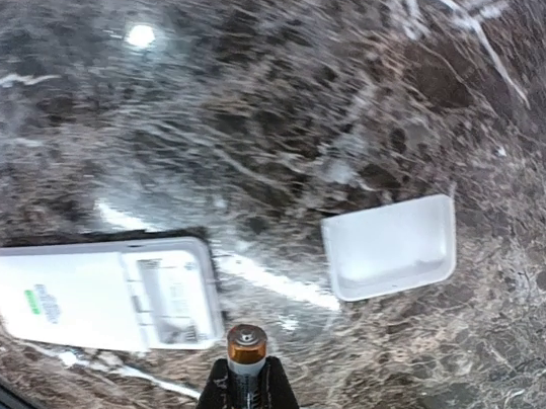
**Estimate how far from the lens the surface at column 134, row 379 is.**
roughly 178 millimeters

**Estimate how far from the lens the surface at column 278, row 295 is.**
roughly 156 millimeters

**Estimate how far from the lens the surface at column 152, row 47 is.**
roughly 131 millimeters

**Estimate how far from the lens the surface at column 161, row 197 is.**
roughly 148 millimeters

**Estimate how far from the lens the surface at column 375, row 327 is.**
roughly 158 millimeters

